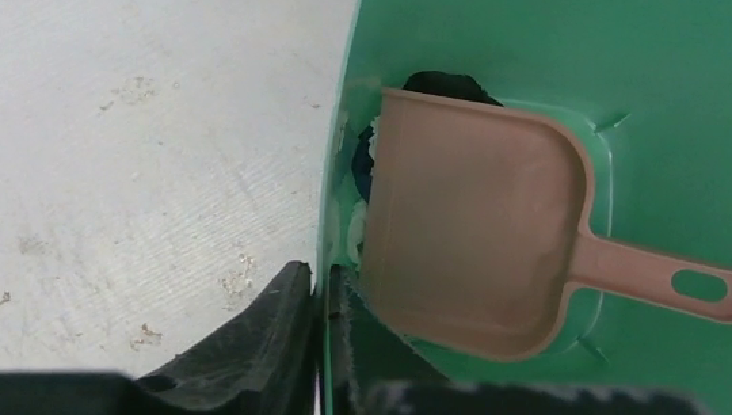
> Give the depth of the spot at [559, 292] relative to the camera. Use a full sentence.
The distance between the lens and the spot at [559, 292] is 330 millimeters.
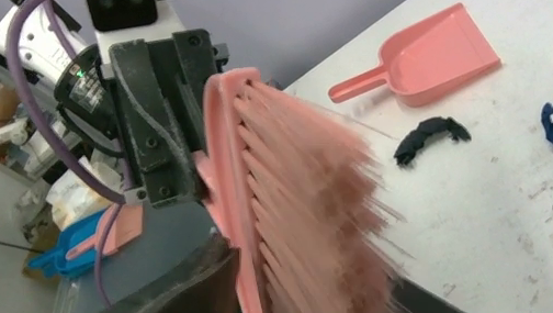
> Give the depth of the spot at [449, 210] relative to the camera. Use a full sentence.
The distance between the lens and the spot at [449, 210] is 476 millimeters.
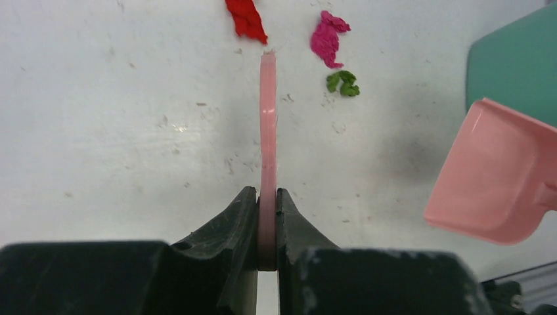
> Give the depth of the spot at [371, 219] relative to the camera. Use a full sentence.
The distance between the lens and the spot at [371, 219] is 459 millimeters.
